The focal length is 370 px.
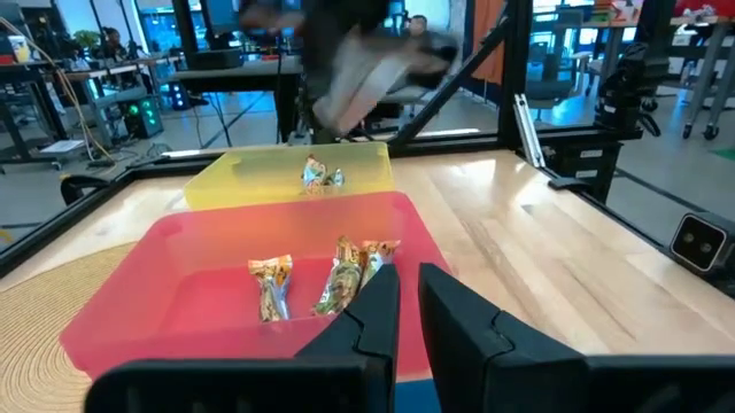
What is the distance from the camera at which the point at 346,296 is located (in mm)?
327

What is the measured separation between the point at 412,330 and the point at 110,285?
22.8cm

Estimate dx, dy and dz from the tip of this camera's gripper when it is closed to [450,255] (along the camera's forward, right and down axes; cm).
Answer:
(30.2, 7.9, 3.1)

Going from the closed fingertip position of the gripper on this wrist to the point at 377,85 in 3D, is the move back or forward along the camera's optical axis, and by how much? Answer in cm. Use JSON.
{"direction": "forward", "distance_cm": 18.7}

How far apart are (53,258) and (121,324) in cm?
26.5

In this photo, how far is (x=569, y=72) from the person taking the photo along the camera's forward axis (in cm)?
352.0

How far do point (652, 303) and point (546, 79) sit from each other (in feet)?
12.03

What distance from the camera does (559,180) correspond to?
575mm

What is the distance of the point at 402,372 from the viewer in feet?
0.89

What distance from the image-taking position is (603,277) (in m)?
0.36

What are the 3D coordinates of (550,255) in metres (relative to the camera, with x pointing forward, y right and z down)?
(0.402, 0.196, 0.049)

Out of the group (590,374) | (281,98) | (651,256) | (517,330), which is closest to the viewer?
(590,374)

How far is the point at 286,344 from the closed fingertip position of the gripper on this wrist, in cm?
16.1

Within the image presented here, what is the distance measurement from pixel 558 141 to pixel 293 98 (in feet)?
2.33

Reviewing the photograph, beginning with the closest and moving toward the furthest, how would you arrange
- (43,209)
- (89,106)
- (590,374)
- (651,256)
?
(590,374) → (651,256) → (43,209) → (89,106)

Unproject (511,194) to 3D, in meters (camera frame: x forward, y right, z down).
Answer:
(0.546, 0.208, -0.023)

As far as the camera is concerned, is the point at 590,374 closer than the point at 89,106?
Yes

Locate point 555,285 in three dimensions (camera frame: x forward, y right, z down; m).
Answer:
(0.355, 0.177, 0.072)

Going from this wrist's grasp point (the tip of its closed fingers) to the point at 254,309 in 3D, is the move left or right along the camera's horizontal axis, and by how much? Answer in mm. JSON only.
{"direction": "left", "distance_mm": 117}

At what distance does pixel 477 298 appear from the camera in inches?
3.14

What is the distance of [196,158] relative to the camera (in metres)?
0.74

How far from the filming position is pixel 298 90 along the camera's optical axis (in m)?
1.07

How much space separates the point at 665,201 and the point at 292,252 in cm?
272.2

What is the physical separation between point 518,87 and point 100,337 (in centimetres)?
71.8

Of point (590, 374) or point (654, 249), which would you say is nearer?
point (590, 374)

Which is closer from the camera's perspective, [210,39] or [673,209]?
[210,39]

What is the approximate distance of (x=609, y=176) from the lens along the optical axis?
79.6 cm
